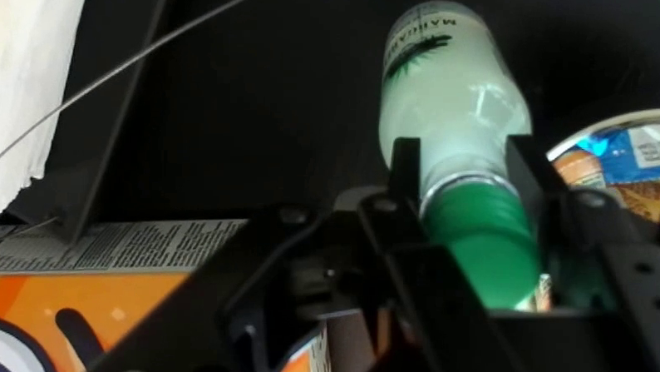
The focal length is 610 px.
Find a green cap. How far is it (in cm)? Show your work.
Location: (473, 218)
Endpoints: (449, 188), (533, 291)
Size in the image = √((533 - 449)² + (291 - 188)²) = 133 px
Actual size ≈ 2.9 cm
Depth = focal length × actual size / size in the image = 610 × 2.9 / 133 = 13.3 cm
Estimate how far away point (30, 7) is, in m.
0.20
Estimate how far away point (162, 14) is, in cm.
24.9
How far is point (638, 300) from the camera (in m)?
0.09
